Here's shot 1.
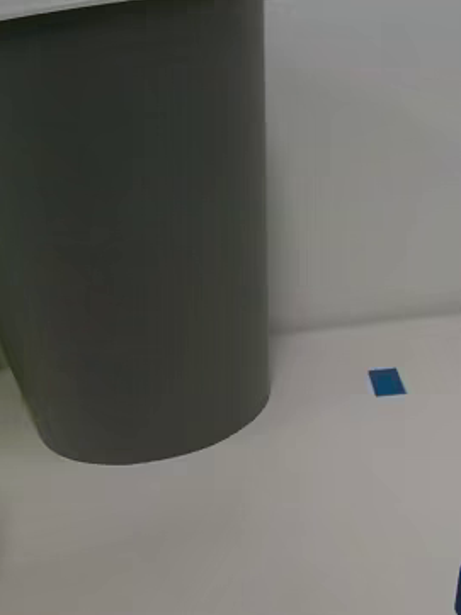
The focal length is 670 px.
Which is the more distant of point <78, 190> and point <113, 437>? Point <113, 437>.
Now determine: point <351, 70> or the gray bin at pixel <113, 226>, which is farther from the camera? Point <351, 70>.
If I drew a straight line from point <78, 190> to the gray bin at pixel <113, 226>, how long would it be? About 0.9 inches.
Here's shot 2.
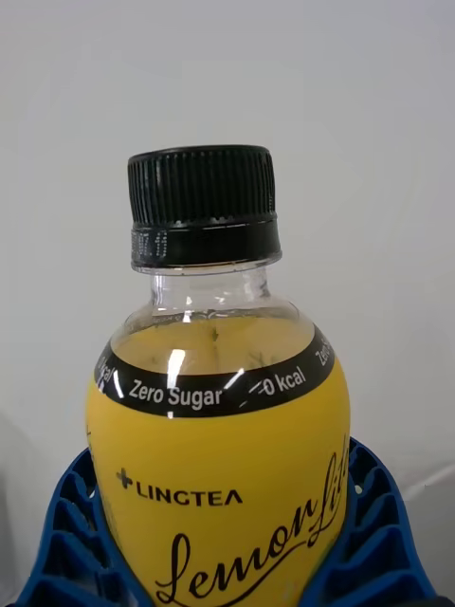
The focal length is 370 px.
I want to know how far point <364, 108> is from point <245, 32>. About 4.8 inches.
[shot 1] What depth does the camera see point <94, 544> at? About 12.2 inches.
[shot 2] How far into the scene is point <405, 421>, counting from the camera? About 11.3 inches.
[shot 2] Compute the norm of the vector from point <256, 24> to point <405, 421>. About 13.6 inches.
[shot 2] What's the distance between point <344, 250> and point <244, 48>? About 7.6 inches.
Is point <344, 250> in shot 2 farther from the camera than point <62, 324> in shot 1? No.
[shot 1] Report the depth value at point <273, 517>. About 12.4 inches.
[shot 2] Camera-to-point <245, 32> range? About 12.3 inches.
